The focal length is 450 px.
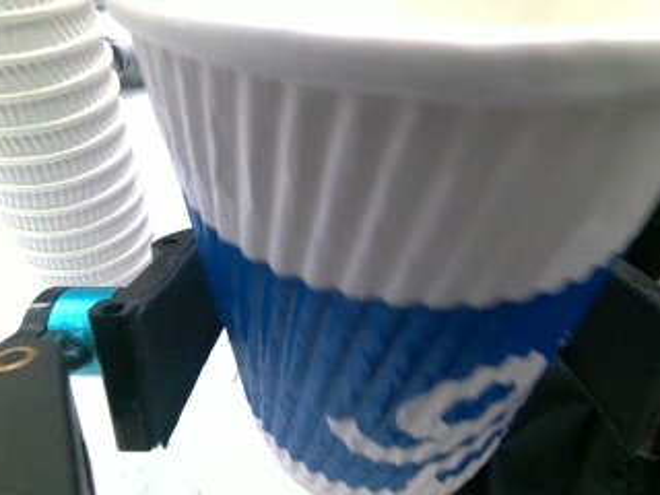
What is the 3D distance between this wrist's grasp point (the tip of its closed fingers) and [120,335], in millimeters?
62

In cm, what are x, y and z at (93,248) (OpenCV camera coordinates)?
(-12.8, 0.1, 24.5)

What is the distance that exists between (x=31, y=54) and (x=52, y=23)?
0.58 inches

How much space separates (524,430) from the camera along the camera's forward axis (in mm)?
315

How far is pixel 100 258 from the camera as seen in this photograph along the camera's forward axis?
0.252 metres

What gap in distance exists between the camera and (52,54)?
181mm

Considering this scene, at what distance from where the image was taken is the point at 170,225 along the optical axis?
0.395 meters

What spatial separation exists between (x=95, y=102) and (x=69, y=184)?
0.136 feet

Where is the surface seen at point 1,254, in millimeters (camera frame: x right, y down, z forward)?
(-260, 6, 357)

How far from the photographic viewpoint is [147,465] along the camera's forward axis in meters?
0.250

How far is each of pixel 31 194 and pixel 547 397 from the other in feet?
1.140

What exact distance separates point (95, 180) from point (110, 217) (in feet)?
0.079

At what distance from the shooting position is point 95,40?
0.199m

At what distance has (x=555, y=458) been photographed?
0.986 feet

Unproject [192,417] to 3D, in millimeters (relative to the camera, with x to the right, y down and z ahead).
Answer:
(-82, 102, 270)

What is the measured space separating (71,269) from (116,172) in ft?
0.208

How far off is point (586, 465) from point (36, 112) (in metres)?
0.373

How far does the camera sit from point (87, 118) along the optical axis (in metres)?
0.205

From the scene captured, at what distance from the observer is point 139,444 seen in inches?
2.91
